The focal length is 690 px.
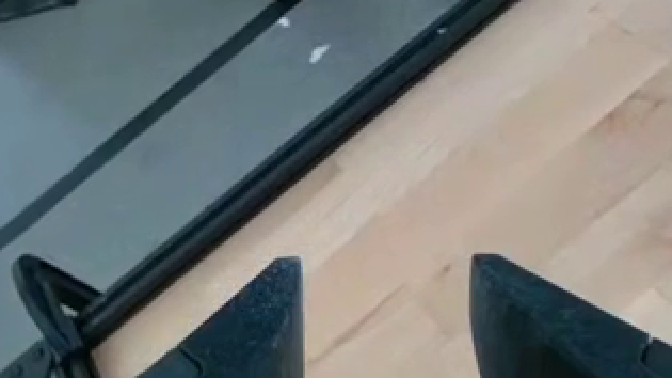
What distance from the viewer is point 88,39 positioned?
2081 mm

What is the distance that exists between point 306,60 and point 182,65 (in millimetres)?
387

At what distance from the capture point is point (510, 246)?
16.33 inches

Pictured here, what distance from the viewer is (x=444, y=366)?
396mm

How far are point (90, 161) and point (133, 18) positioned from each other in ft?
1.631

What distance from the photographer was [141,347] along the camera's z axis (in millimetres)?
478

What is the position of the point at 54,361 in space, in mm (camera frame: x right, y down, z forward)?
(-193, 118, 473)

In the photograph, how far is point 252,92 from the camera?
5.597 ft

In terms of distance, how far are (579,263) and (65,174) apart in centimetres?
168.4

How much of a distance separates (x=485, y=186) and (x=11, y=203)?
1.732 m

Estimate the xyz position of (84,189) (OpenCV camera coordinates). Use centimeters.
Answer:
(-65.6, -0.1, 178.3)

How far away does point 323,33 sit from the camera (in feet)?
5.615

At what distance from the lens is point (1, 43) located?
2257mm

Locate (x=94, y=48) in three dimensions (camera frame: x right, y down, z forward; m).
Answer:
(-0.729, -0.426, 2.049)

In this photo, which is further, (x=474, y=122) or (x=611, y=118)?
(x=474, y=122)

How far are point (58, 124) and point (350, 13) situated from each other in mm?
901

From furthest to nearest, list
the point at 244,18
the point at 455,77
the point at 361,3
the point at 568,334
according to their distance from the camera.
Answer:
the point at 244,18 > the point at 361,3 > the point at 455,77 > the point at 568,334

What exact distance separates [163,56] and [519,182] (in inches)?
64.42

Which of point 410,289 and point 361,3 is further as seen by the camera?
point 361,3

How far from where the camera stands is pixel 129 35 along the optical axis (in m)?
2.013

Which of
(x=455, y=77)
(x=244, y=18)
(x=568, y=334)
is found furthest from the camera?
(x=244, y=18)

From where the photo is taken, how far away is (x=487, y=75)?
477 millimetres

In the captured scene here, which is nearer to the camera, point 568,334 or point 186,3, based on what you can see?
point 568,334
